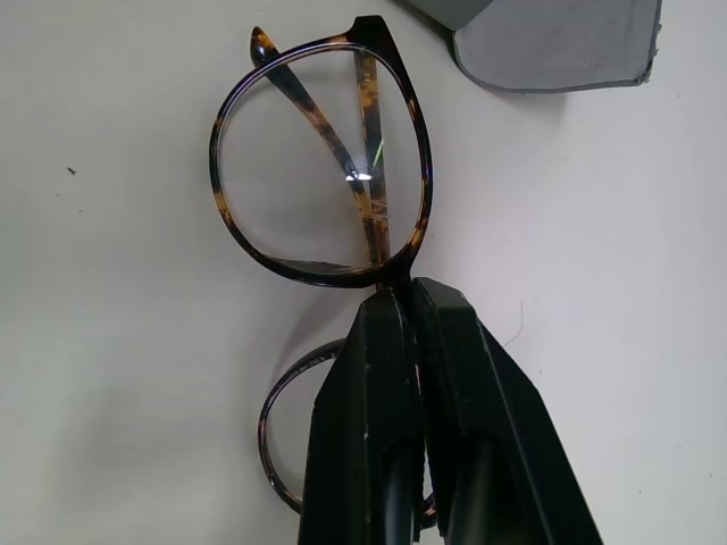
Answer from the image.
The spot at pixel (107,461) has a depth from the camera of 93 mm.
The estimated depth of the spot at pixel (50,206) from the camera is 89 mm.
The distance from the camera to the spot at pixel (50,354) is 88 mm.
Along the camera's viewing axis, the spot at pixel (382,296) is 86 mm out.
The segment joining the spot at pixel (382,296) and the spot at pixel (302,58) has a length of 61 mm.
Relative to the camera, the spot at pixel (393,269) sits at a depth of 102 mm.
